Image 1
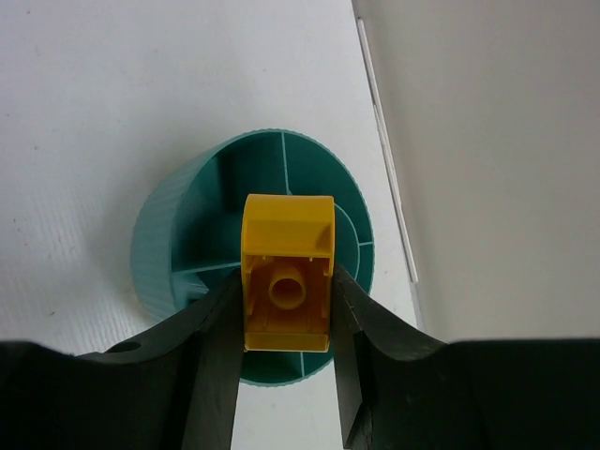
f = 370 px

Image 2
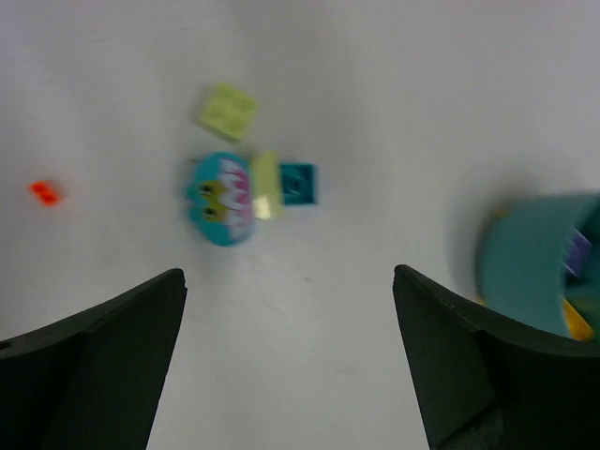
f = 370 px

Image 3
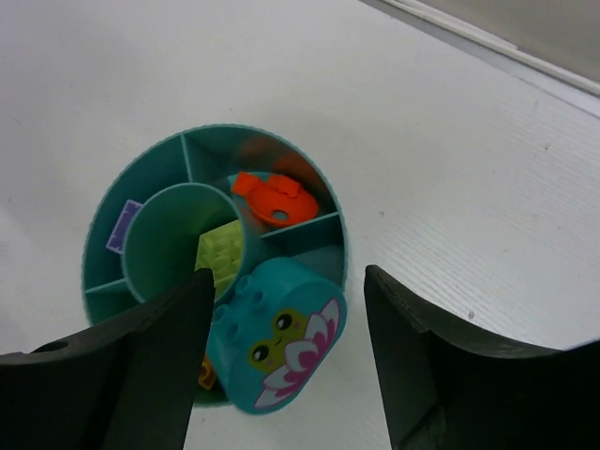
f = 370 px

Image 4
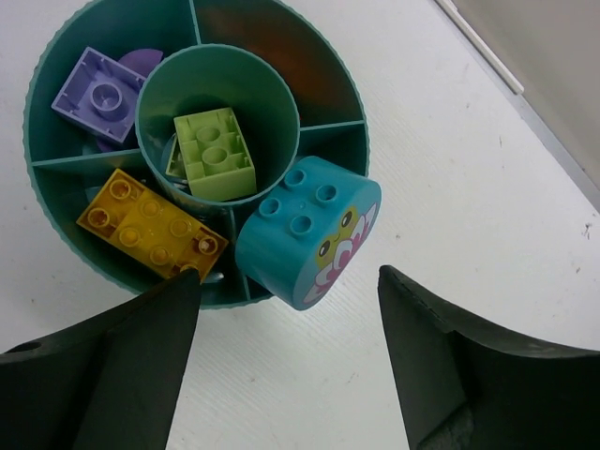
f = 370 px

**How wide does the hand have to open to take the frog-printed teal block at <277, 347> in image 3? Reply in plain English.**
It's about 59 mm across.

